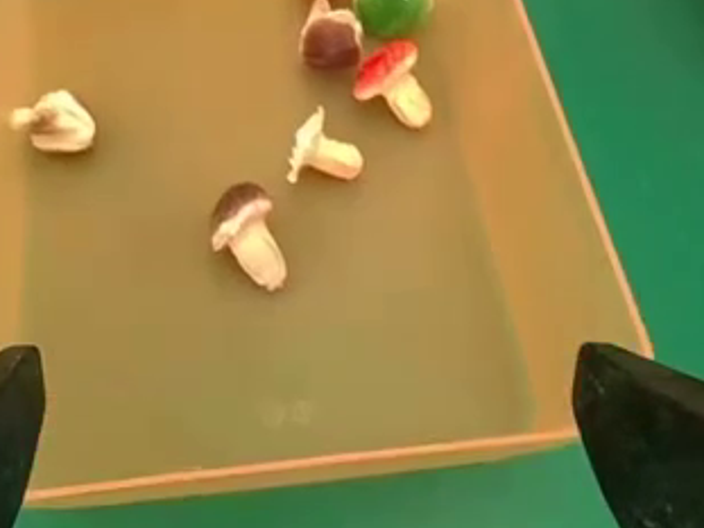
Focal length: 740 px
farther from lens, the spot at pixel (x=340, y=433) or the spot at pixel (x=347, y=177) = spot at pixel (x=347, y=177)
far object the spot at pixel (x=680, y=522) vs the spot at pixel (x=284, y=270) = spot at pixel (x=284, y=270)
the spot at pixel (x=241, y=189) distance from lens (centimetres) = 25.9
